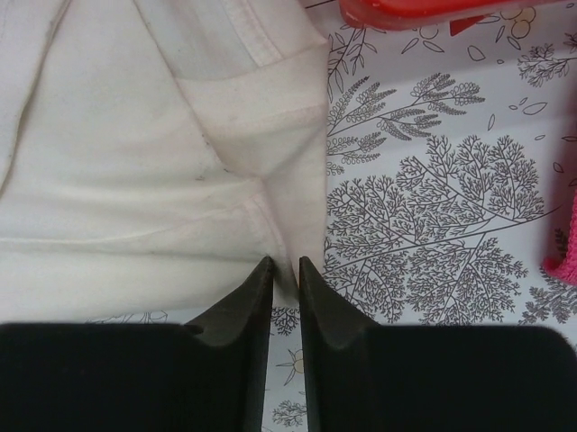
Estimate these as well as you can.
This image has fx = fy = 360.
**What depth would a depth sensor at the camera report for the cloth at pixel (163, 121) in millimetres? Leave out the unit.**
155

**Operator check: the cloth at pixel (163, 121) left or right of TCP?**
left

